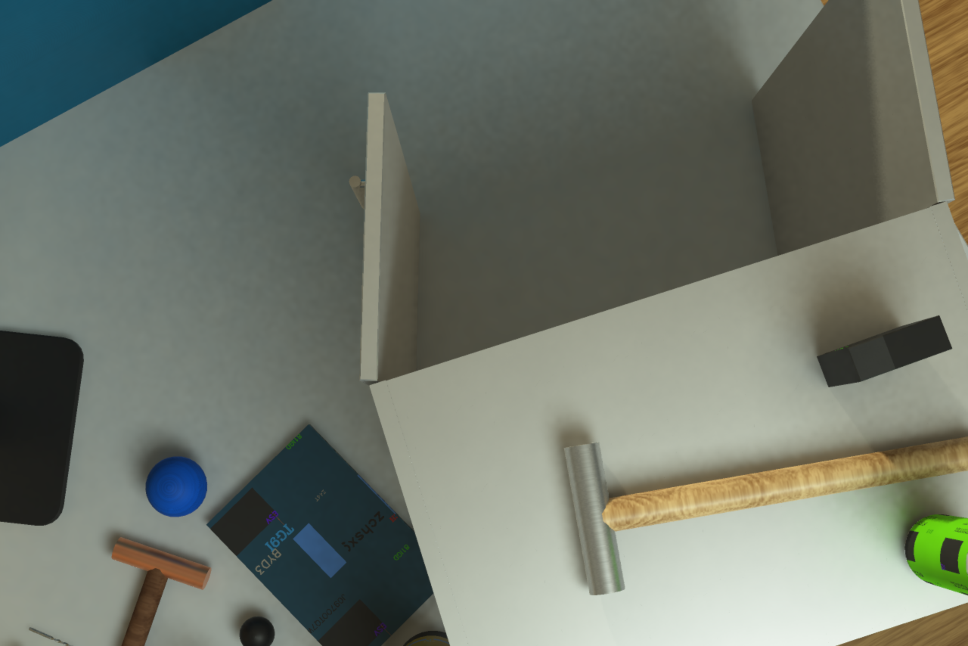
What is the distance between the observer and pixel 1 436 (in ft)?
4.932

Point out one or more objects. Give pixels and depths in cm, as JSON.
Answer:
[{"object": "hammer", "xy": [729, 495], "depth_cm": 95.5}, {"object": "book", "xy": [326, 545], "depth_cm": 148.7}]

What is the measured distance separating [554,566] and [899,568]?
26.0 cm

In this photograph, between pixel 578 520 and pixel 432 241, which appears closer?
pixel 578 520

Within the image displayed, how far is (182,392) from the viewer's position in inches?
59.75

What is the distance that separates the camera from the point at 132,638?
146.6cm

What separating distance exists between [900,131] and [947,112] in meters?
1.572

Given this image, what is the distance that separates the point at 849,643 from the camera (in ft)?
7.918

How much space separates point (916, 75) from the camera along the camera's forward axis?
1.011 meters

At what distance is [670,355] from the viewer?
990mm

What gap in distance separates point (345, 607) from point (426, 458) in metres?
0.556

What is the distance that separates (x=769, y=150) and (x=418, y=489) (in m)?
0.718

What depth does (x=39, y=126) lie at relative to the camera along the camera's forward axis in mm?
1548

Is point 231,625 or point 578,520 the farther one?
point 231,625

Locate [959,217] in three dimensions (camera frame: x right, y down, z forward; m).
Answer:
(0.915, -0.203, 2.489)

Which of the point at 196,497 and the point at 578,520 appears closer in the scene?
the point at 578,520

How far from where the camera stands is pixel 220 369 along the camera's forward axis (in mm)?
1520

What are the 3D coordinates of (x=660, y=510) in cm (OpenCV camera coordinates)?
(13.0, 13.9, 95.4)
